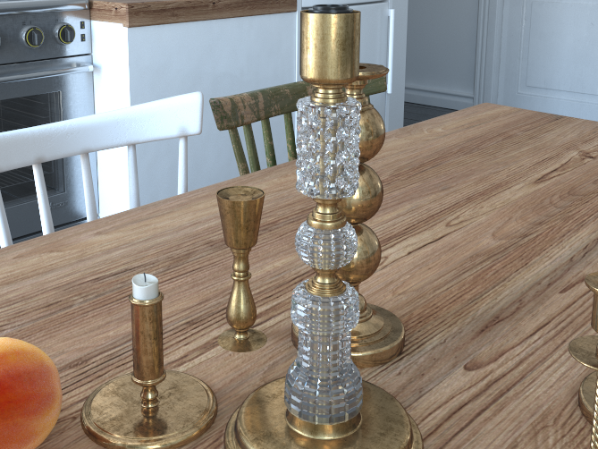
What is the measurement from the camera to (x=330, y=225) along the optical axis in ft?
1.70

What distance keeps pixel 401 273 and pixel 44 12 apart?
5.87 ft

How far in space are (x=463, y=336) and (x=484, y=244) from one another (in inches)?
9.2

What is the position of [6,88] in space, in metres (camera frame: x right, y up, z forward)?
(-0.86, 0.39, 2.25)

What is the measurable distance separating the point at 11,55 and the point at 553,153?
62.7 inches

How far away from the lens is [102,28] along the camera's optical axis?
2.37m

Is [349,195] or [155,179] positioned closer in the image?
[349,195]

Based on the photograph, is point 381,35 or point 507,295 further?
point 381,35

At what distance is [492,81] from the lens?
485cm

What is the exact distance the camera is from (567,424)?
62 cm

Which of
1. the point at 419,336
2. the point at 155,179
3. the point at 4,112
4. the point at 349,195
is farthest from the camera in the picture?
the point at 155,179

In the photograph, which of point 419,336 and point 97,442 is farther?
point 419,336

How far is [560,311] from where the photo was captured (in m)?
0.79

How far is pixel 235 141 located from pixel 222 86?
1479 mm

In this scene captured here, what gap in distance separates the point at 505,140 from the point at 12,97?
1503 millimetres

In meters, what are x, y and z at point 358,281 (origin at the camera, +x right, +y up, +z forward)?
(0.05, -0.05, 0.69)

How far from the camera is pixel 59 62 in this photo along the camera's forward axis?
7.72ft

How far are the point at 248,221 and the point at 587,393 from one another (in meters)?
0.29

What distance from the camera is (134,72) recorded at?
2362 millimetres

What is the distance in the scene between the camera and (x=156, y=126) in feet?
3.70

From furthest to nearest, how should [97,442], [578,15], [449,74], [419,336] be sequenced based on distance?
[449,74]
[578,15]
[419,336]
[97,442]

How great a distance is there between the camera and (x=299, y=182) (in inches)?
20.3

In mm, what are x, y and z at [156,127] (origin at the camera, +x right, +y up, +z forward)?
(-206, 140, 1127)
